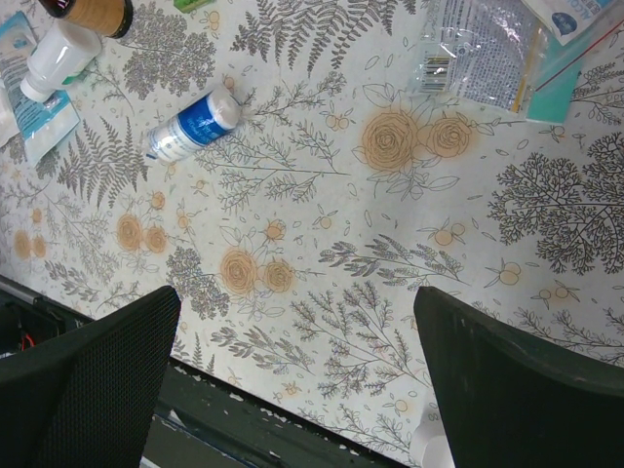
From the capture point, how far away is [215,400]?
1.308 ft

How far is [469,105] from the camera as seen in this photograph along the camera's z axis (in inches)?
10.86

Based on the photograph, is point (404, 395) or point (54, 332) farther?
point (54, 332)

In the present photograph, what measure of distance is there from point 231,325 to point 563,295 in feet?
0.863

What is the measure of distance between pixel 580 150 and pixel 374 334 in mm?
180

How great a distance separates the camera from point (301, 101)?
331 mm

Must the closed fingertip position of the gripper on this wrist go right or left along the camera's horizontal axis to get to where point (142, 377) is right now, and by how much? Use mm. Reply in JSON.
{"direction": "left", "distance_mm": 41}

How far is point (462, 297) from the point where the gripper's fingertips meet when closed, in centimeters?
17.6

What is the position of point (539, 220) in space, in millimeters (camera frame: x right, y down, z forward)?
(139, -8, 262)

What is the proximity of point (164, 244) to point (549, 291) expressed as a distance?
33.2 cm

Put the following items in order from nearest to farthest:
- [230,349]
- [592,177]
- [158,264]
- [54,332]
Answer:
[592,177]
[230,349]
[158,264]
[54,332]

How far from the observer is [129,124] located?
42.5 centimetres

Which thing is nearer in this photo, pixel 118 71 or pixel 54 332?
pixel 118 71

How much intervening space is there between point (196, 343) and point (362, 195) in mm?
222

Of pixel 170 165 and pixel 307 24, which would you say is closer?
pixel 307 24

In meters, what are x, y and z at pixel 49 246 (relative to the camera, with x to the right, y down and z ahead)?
(-0.327, 0.015, 0.511)

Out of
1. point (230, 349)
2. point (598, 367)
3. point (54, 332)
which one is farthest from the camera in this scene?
point (54, 332)

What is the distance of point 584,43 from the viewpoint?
9.25 inches

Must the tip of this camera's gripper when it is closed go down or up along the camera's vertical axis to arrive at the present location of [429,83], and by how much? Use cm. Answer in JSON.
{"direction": "up", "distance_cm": 11.6}

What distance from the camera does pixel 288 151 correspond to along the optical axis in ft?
1.118

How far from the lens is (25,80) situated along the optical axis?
1.446ft

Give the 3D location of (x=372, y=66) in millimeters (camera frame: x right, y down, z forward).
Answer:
(43, -119, 303)

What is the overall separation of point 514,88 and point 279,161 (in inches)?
6.91

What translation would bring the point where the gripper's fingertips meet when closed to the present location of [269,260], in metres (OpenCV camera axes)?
(-0.031, 0.003, 0.209)

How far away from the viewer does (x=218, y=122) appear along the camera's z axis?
0.339 m

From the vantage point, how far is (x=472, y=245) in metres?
0.281

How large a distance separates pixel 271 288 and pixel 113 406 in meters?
0.264
